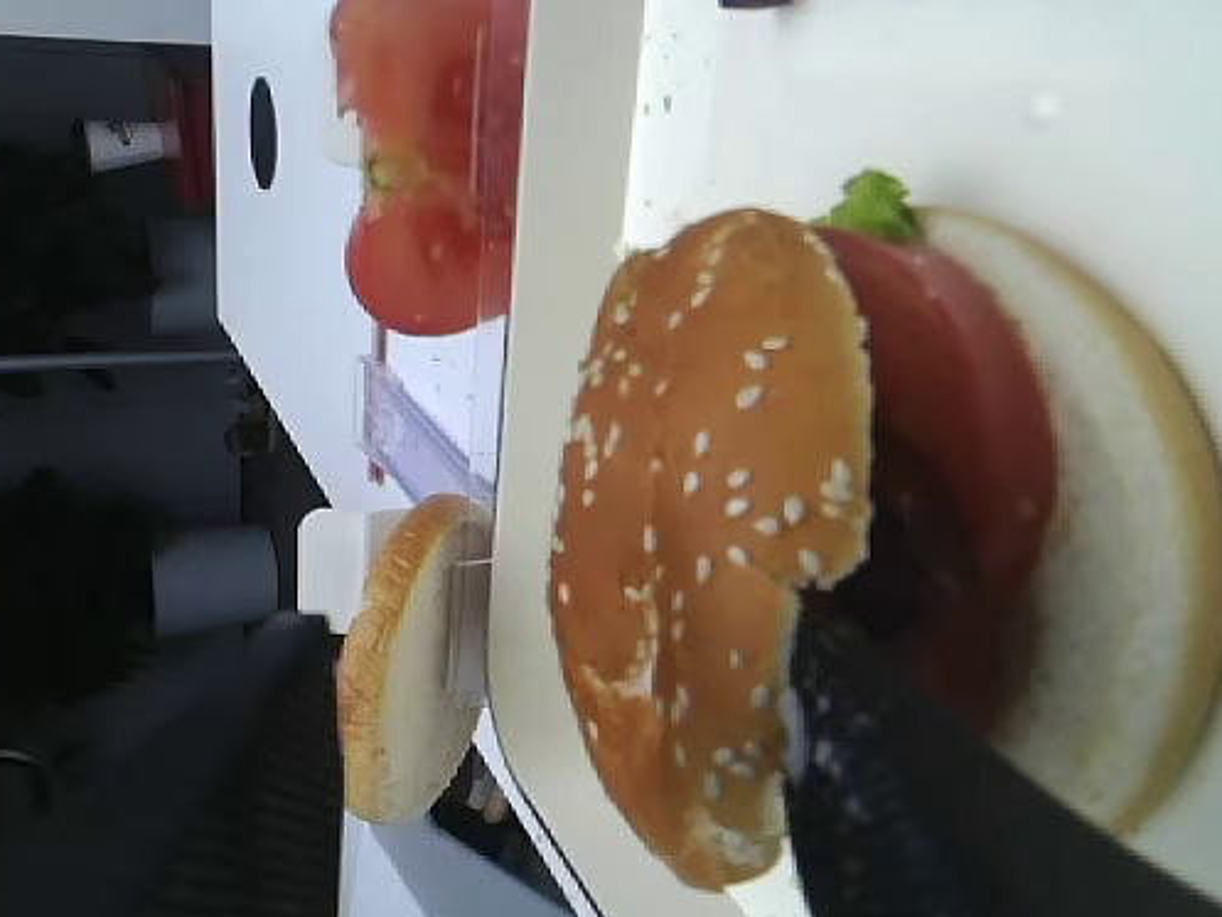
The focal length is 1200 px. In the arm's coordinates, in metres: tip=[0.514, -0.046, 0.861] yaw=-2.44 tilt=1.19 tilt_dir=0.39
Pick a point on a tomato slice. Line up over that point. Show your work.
Tomato slice: at (979, 438)
Where the gripper would land: (660, 693)
Error right in the image ≈ -0.013 m (measured parallel to the ground, though from here the point appears right of the landing spot)
Error up in the image ≈ 0.022 m
Image right, in the arm's axes = (cos(yaw), sin(yaw)) = (cos(-2.44), sin(-2.44)) = (-0.764, -0.645)
Image up, in the arm's axes = (-sin(yaw), cos(yaw)) = (0.645, -0.764)
Move = error right * image right + error up * image up = -0.013 * (-0.764, -0.645) + 0.022 * (0.645, -0.764) = (0.024, -0.008) m
Goal = tip + move = (0.514, -0.046) + (0.024, -0.008) = (0.538, -0.054) m
Length of the move = sqrt(0.024^2 + (-0.008)^2) = 0.025 m
Lined up to begin with (within 0.02 m)? 0.025 >= 0.02, so no
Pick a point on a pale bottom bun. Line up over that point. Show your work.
Pale bottom bun: at (1149, 561)
Where the gripper would land: (660, 693)
Error right in the image ≈ 0.004 m
Error up in the image ≈ 0.009 m
Image right, in the arm's axes = (cos(yaw), sin(yaw)) = (cos(-2.44), sin(-2.44)) = (-0.764, -0.645)
Image up, in the arm's axes = (-sin(yaw), cos(yaw)) = (0.645, -0.764)
Move = error right * image right + error up * image up = 0.004 * (-0.764, -0.645) + 0.009 * (0.645, -0.764) = (0.003, -0.009) m
Goal = tip + move = (0.514, -0.046) + (0.003, -0.009) = (0.517, -0.055) m
Length of the move = sqrt(0.003^2 + (-0.009)^2) = 0.009 m
Lined up to begin with (within 0.02 m)? 0.009 < 0.02, so yes
